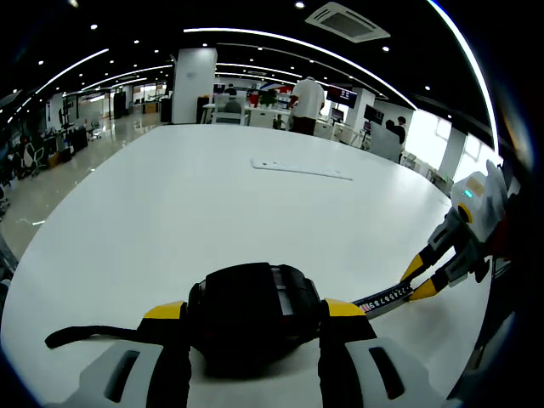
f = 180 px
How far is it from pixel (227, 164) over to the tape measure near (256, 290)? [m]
Around 0.37 m, point to point.
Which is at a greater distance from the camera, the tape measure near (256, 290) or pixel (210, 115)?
Pixel (210, 115) is farther.
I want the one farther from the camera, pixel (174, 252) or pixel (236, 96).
Pixel (236, 96), it's more distant.
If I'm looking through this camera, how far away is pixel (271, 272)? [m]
It's 0.09 m away.
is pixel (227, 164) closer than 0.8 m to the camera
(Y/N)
Y
